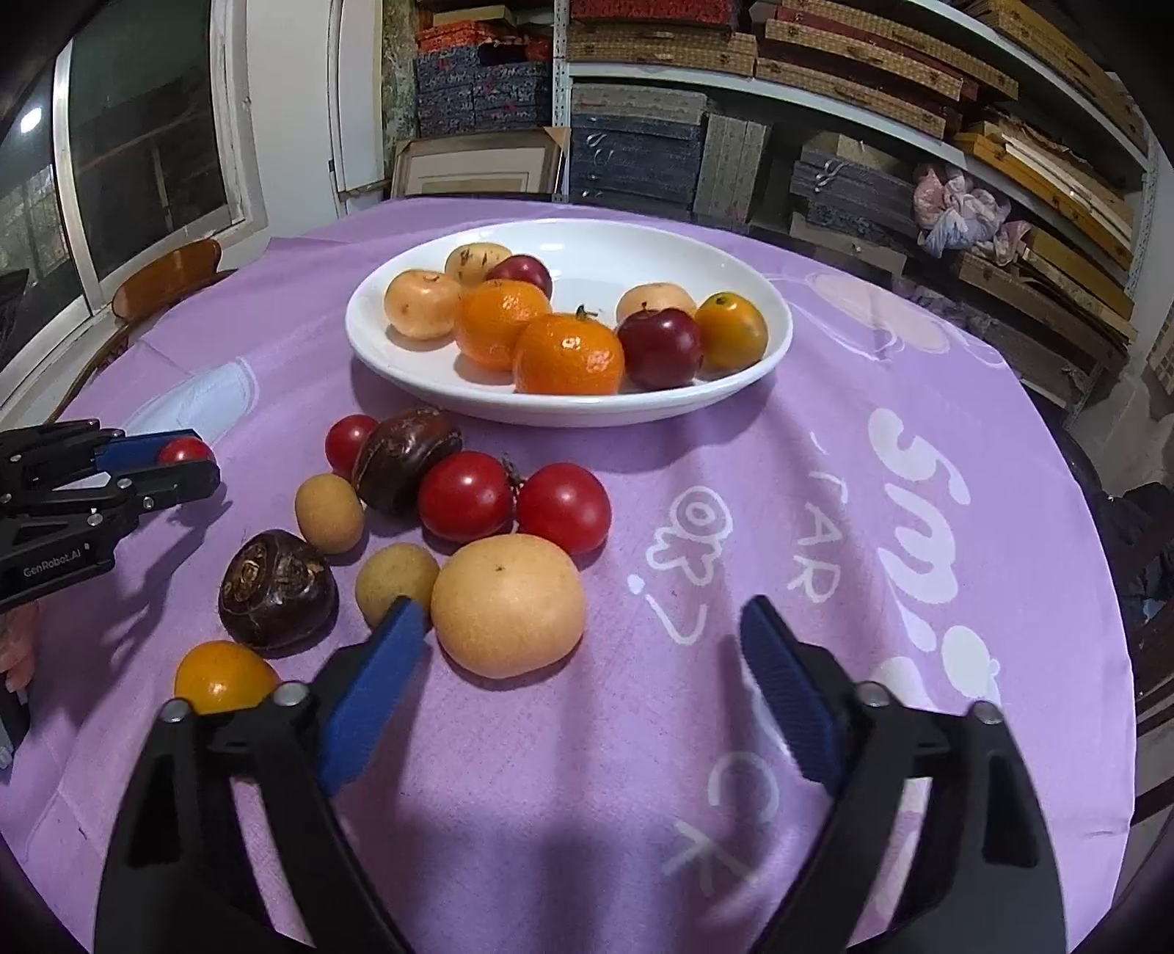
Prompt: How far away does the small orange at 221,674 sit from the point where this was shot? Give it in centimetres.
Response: 8.4

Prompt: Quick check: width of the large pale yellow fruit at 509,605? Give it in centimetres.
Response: 4.2

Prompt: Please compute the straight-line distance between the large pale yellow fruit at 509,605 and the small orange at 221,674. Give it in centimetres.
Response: 8.4

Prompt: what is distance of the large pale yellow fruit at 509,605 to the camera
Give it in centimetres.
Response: 11.0

